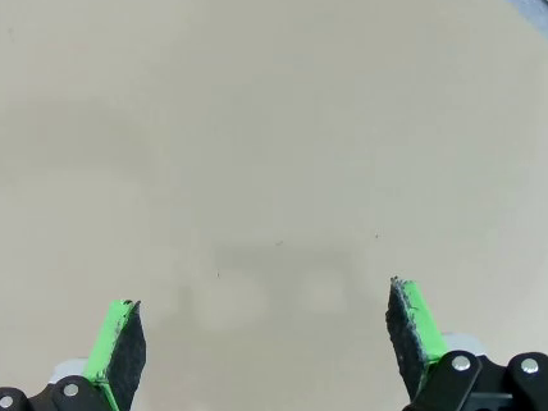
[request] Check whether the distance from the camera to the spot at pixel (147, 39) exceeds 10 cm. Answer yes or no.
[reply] yes
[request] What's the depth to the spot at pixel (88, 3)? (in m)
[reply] 0.255
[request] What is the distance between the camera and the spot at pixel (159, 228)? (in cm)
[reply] 25.5
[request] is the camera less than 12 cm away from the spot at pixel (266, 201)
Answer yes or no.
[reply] no
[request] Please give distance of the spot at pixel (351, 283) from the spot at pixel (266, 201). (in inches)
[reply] 2.8
